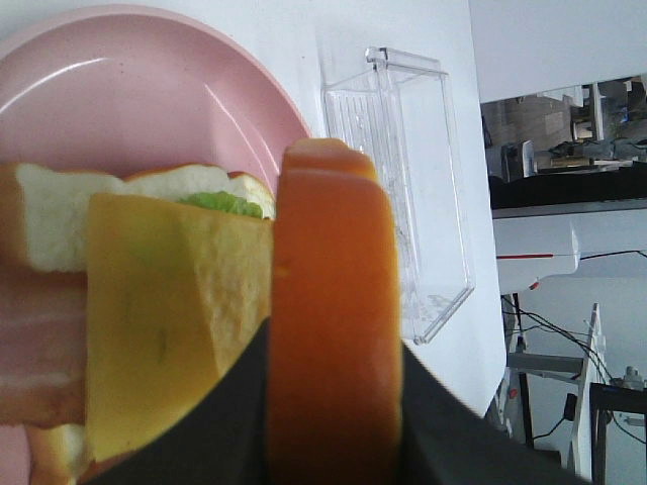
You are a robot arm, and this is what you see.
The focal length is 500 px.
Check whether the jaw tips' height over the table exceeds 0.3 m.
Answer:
no
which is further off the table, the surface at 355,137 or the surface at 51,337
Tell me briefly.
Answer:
It's the surface at 51,337.
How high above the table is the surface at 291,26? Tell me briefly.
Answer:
It's 0.000 m up.
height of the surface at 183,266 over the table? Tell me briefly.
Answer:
Its height is 0.037 m.
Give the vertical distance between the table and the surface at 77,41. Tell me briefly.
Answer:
It's 0.018 m up.
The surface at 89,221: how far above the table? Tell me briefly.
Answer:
It's 0.029 m up.
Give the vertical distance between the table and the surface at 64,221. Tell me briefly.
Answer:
It's 0.026 m up.
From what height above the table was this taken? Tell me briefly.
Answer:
It's 0.180 m up.
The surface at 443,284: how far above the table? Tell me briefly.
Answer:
It's 0.027 m up.
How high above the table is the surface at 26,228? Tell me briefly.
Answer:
It's 0.023 m up.
